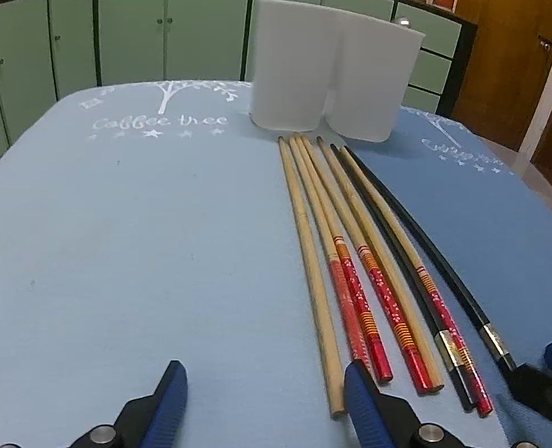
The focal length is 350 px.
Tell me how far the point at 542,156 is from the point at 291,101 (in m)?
2.832

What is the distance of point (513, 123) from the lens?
2.178 metres

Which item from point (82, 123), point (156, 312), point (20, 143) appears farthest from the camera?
point (82, 123)

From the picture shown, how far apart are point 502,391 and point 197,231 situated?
0.601 feet

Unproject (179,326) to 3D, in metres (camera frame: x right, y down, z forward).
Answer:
(-0.042, 0.043, 0.139)

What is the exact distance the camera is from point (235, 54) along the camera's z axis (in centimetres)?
175.5

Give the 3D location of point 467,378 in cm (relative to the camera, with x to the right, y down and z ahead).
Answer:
(8.9, 6.7, 12.9)

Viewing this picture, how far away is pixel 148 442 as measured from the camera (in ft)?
0.223

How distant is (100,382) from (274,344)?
7.4 cm

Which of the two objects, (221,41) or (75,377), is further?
(221,41)

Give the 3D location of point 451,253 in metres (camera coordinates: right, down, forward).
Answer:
(0.116, 0.016, 0.207)

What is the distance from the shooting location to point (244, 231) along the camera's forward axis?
0.193 metres

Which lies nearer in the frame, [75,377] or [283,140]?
[75,377]

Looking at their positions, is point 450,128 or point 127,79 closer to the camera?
point 450,128

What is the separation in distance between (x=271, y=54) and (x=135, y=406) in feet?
0.901

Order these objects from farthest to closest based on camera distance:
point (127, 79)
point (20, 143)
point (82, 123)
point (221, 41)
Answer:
point (127, 79)
point (221, 41)
point (82, 123)
point (20, 143)

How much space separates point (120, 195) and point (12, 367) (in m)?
0.129

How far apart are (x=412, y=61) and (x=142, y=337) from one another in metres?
0.311

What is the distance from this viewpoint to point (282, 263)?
17.8 cm

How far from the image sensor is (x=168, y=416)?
0.087 metres

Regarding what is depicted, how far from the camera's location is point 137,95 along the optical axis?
36.3 centimetres

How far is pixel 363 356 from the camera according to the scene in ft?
0.436

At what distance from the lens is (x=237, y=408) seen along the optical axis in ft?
0.372
